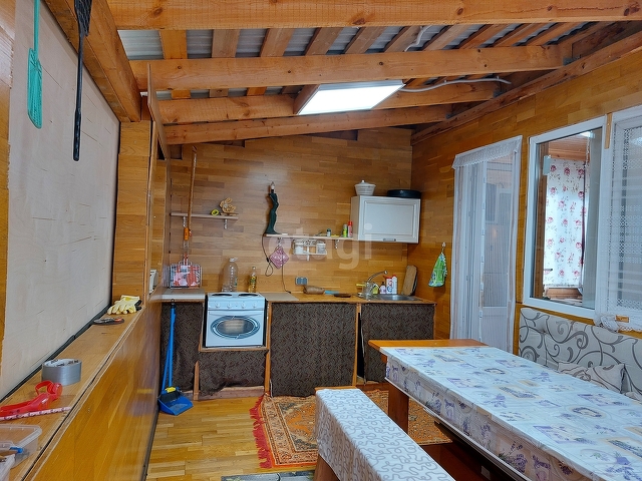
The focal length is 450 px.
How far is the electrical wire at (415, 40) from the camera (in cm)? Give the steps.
Edges: (403, 51), (430, 25)
Real span ≈ 22.5 cm
Span in pixels = √((430 − 403)² + (51 − 25)²) = 37 px
Distance from the camera = focal length × real span ÷ span in pixels = 450 × 22.5 ÷ 37 = 273.6 cm
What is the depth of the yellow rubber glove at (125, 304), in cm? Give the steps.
Edges: (107, 310), (137, 309)
Real span ≈ 14.1 cm
Span in pixels = √((137 − 107)² + (310 − 309)²) = 30 px
Distance from the camera = focal length × real span ÷ span in pixels = 450 × 14.1 ÷ 30 = 211.5 cm
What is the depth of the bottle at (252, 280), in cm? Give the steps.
Edges: (253, 266), (252, 292)
Real span ≈ 27.6 cm
Span in pixels = √((253 − 252)² + (292 − 266)²) = 26 px
Distance from the camera = focal length × real span ÷ span in pixels = 450 × 27.6 ÷ 26 = 477.7 cm
